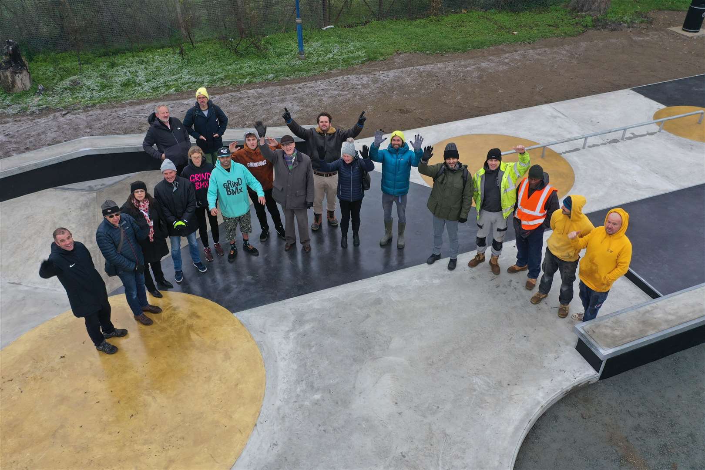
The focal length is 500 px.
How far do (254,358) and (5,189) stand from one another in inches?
238

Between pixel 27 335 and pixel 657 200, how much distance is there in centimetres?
931

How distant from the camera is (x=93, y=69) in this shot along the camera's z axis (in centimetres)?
1472

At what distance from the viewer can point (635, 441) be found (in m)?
4.95

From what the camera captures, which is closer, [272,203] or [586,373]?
[586,373]

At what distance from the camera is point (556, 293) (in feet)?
21.2

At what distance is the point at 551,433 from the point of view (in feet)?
16.6

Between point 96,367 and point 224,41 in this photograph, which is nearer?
point 96,367

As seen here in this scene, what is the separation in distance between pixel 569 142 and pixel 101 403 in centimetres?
908

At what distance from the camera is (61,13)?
49.0 feet

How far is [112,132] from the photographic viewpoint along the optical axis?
37.8 feet

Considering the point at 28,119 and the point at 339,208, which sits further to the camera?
the point at 28,119

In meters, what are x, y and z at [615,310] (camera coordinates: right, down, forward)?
(3.23, 0.93, 6.19)

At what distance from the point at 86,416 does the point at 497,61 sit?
519 inches

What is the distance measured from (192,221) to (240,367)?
1983mm

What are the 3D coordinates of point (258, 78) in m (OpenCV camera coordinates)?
(-2.59, -4.31, 13.89)

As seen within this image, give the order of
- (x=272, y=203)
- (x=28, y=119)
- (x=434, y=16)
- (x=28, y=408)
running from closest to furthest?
(x=28, y=408), (x=272, y=203), (x=28, y=119), (x=434, y=16)

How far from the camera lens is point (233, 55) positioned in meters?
15.5

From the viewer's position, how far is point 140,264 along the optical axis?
5.85m

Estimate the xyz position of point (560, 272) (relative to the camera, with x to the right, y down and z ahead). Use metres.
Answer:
(2.48, 0.44, 5.98)

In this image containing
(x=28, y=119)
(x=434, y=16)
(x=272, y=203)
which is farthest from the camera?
(x=434, y=16)

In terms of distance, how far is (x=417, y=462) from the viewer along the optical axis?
4.66 meters

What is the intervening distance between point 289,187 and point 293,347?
7.18 feet
